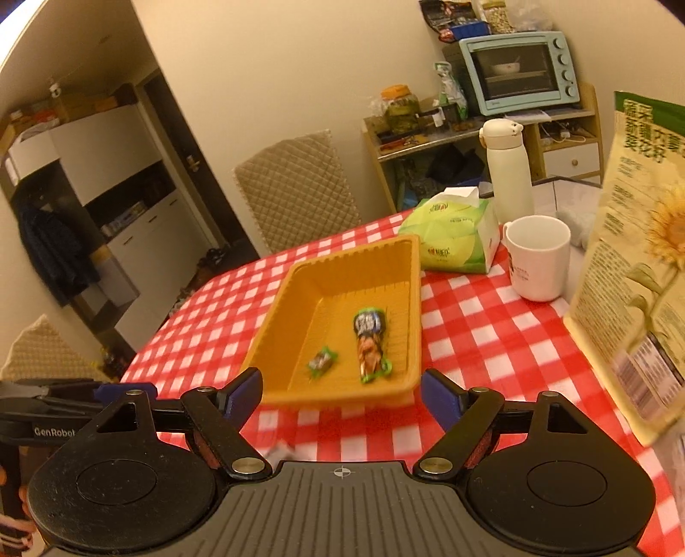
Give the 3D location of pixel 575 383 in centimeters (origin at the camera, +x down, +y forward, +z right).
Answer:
(8.7, 25.1, 23.4)

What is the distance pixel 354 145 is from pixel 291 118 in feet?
1.002

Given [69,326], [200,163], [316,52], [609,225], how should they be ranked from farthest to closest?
[200,163] → [69,326] → [316,52] → [609,225]

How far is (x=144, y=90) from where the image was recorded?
7.598 feet

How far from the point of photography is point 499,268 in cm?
42.4

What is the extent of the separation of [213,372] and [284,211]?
0.918 m

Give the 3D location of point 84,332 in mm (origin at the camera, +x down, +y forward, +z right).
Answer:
(277, 1857, -1988)

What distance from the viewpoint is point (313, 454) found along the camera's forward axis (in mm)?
313

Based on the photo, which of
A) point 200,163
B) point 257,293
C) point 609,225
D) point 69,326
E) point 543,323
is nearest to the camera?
point 609,225

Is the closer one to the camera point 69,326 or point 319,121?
point 319,121

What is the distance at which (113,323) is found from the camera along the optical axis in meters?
1.933

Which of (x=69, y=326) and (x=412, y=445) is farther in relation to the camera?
(x=69, y=326)

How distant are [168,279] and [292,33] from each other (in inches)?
88.51

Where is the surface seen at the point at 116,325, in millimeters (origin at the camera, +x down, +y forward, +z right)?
(211, 1892, -1645)

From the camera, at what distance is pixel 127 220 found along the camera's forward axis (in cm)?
238.0

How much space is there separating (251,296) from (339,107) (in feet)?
3.261

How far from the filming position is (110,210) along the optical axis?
2.147 metres

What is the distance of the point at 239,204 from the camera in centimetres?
148.1

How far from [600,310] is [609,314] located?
0.048 ft

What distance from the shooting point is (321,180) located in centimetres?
121.0

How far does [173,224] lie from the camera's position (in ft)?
8.946

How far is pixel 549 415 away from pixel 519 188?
45.8cm
